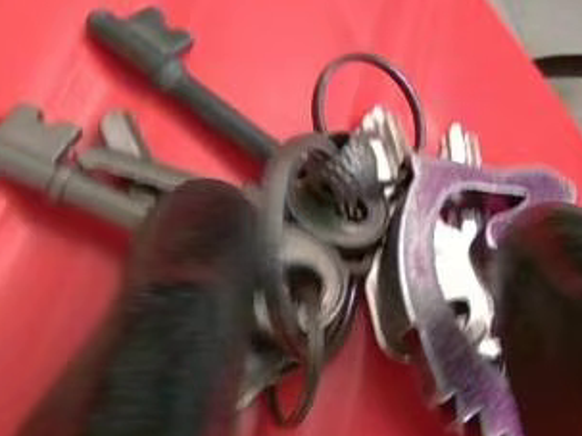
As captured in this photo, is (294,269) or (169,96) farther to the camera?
(169,96)

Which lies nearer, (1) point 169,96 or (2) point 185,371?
(2) point 185,371

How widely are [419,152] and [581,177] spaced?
1.68 inches

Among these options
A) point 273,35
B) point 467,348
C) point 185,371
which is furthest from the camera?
point 273,35

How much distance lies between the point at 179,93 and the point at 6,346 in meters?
0.055

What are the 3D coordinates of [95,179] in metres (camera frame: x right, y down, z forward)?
(-0.032, -0.006, 0.128)

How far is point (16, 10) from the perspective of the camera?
14.3 cm

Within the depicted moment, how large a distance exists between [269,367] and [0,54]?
0.073 metres

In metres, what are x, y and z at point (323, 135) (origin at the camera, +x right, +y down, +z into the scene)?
(0.006, -0.015, 0.138)

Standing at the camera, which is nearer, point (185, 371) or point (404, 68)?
point (185, 371)

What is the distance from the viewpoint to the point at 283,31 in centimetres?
16.2

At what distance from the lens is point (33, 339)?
0.116 m

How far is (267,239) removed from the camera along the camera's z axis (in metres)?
0.124

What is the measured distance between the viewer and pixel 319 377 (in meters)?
0.122

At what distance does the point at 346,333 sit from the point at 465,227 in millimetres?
30

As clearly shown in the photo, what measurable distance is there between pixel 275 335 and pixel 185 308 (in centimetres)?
4.0

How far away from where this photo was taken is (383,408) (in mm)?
128

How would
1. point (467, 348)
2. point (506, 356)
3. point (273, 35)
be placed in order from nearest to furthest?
point (506, 356)
point (467, 348)
point (273, 35)

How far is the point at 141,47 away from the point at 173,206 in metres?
0.045

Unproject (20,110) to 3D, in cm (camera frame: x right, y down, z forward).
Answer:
(-4.5, -1.8, 13.0)

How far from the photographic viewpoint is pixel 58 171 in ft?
0.409

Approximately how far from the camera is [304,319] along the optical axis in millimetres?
120

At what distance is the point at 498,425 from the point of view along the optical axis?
12.2cm
